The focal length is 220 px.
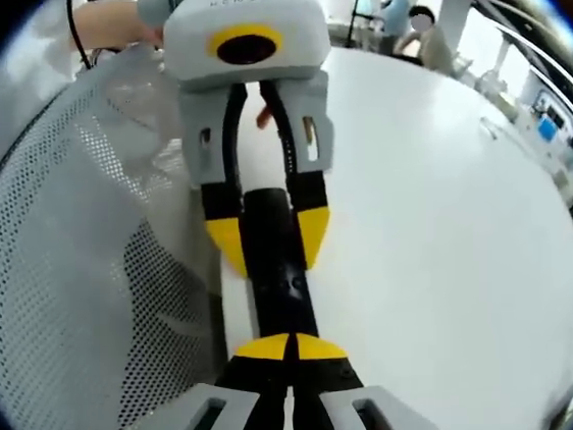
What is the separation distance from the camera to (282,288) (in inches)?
5.09

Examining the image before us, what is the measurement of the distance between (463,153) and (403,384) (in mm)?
348

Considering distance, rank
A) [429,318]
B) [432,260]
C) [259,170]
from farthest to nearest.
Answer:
1. [259,170]
2. [432,260]
3. [429,318]

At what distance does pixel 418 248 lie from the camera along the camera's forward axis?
0.168m

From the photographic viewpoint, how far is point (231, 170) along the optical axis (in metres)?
0.127

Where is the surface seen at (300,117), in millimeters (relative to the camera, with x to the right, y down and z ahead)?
(8, -58, 119)

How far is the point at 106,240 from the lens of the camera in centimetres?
12.7

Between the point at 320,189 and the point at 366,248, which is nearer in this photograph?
the point at 320,189

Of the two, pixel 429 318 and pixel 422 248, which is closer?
pixel 429 318

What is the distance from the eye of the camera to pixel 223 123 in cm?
11.5

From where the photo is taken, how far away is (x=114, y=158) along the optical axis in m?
0.150

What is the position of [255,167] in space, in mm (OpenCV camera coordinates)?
(-31, -48, 213)

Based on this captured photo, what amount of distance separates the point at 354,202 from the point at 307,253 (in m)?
0.081

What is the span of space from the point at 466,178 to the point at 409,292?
8.31 inches

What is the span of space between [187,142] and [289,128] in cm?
6.1

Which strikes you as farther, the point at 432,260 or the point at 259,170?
the point at 259,170

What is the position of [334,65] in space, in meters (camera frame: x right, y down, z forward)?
(0.113, -0.360, 0.418)

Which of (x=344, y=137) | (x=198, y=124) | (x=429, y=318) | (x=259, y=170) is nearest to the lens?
(x=198, y=124)

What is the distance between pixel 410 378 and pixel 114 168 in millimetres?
304

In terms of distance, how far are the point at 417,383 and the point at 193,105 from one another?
0.810ft

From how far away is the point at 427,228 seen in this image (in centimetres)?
17.9

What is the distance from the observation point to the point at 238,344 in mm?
126

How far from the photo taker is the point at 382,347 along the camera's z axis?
12.4 cm
